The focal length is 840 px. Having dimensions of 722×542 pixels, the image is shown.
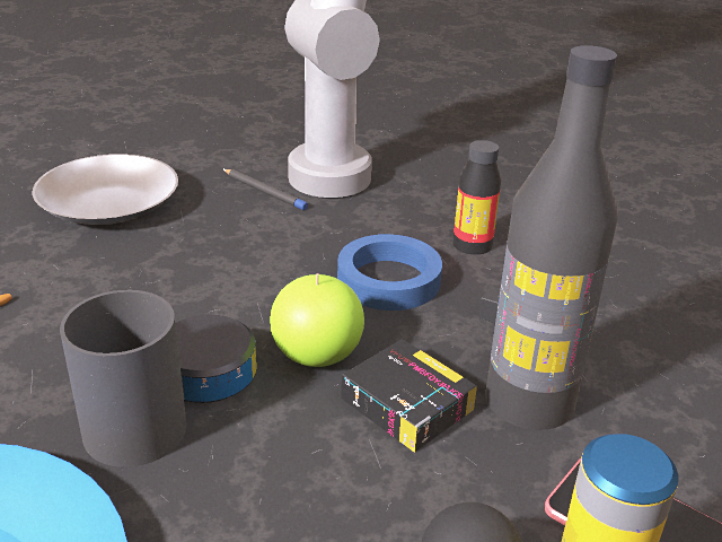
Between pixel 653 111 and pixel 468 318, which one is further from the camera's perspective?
pixel 653 111

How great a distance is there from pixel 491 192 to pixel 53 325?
0.451 metres

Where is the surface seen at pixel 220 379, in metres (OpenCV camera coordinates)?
(-0.115, 0.089, 0.687)

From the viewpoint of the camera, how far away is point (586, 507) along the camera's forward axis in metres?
0.477

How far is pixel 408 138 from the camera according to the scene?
1.164 metres

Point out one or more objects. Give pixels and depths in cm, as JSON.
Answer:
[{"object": "box", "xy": [408, 394], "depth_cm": 67.5}, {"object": "bottle", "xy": [556, 259], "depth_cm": 59.7}, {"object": "pen", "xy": [267, 189], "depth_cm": 100.6}]

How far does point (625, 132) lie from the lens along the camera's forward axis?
3.946 feet

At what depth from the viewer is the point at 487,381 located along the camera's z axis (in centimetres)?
70.8

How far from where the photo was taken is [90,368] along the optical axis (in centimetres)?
58.7

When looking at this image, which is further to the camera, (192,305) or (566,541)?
(192,305)

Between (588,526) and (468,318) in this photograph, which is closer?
(588,526)

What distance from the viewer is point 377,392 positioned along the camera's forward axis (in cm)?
67.6

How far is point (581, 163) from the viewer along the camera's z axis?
0.576 metres

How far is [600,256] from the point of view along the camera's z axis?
1.982ft

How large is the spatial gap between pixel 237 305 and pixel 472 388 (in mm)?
258

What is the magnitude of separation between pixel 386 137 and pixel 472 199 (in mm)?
319

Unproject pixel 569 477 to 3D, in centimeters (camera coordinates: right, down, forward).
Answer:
(15.7, 15.5, 63.2)

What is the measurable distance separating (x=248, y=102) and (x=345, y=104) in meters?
0.332
